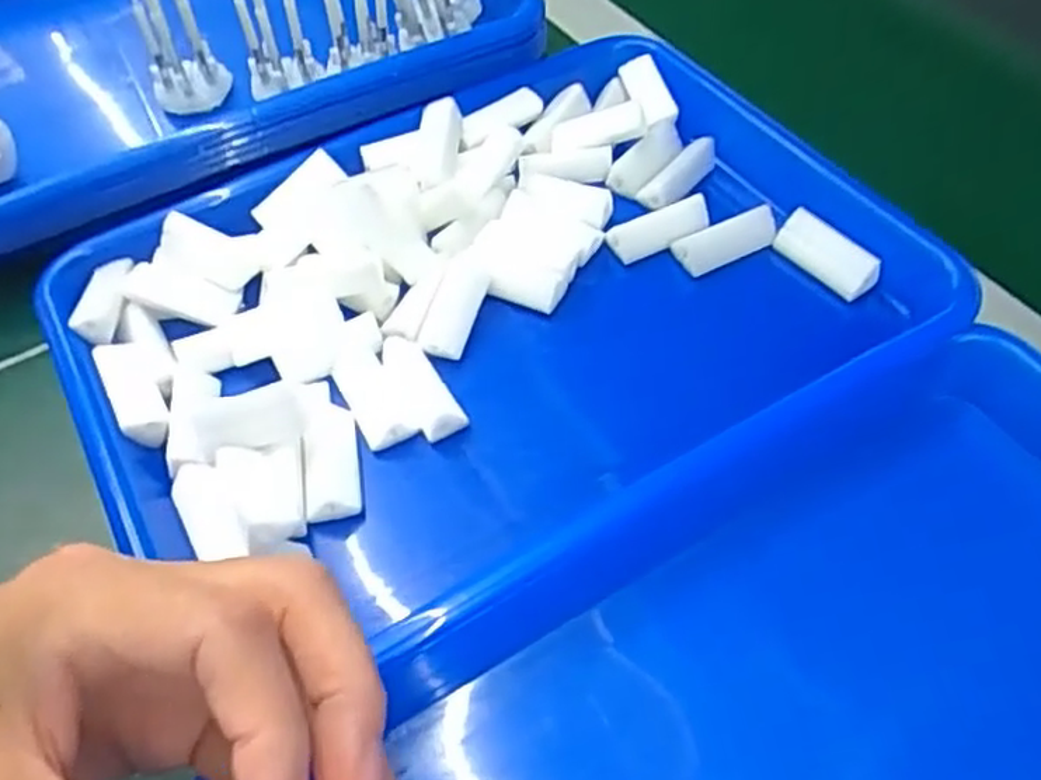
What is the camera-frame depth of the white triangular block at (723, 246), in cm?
38.2
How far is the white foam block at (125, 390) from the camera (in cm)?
33.8
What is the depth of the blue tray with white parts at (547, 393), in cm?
36.6
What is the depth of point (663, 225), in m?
0.383
